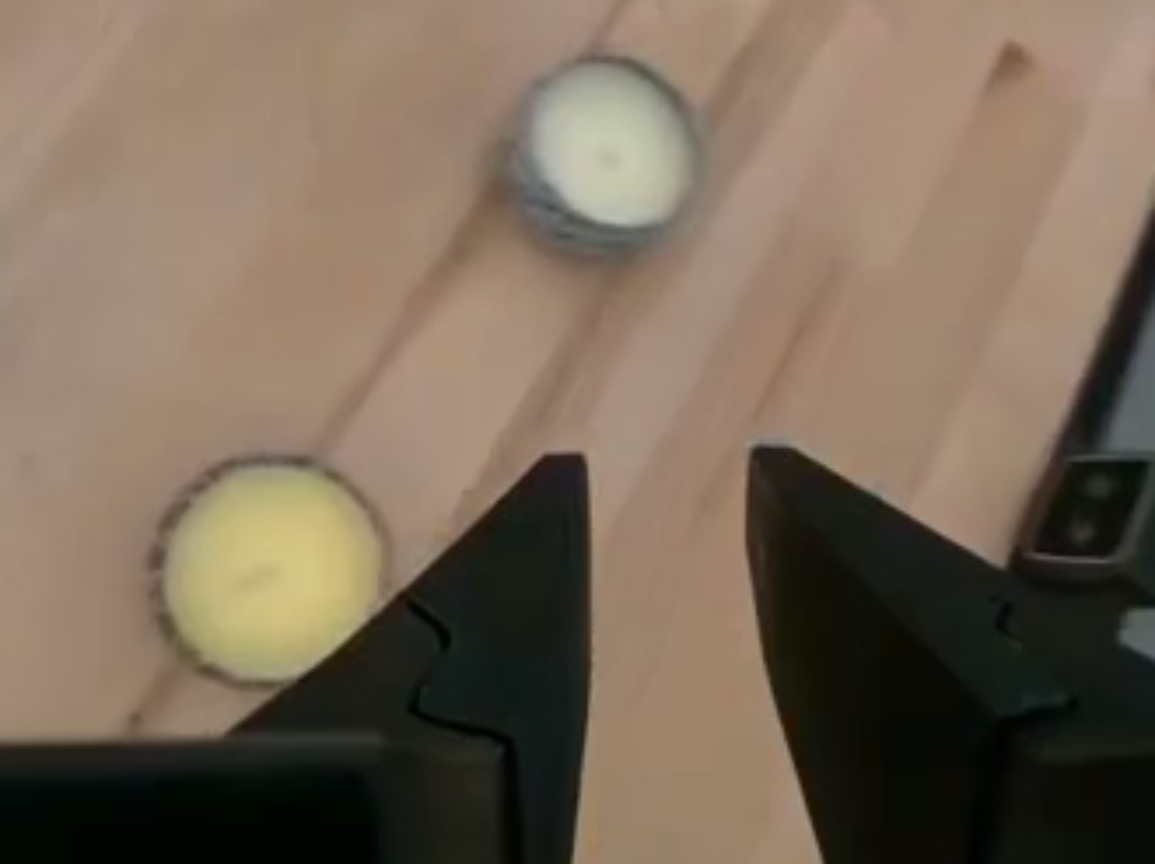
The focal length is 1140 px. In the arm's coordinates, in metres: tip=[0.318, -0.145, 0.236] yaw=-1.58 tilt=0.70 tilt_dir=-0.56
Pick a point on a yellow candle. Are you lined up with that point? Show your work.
Yellow candle: at (271, 568)
Where the gripper would land if lowered straight down: (278, 534)
Gap right in the picture ≈ -0.001 m
Gap up in the picture ≈ -0.009 m
Picture right, in the arm's axes = (cos(yaw), sin(yaw)) = (cos(-1.58), sin(-1.58)) = (-0.009, -1.000)
Picture up, in the arm's axes = (-sin(yaw), cos(yaw)) = (1.000, -0.009)
Move = gap right · picture right + gap up · picture up = -0.001 · (-0.009, -1.000) + (-0.009) · (1.000, -0.009) = (-0.009, 0.001) m
New position = tip + move = (0.318, -0.145) + (-0.009, 0.001) = (0.309, -0.144) m
Length of the move = √((-0.009)² + 0.001²) = 0.009 m
Lined up (within 0.02 m)? 0.009 < 0.02, so yes
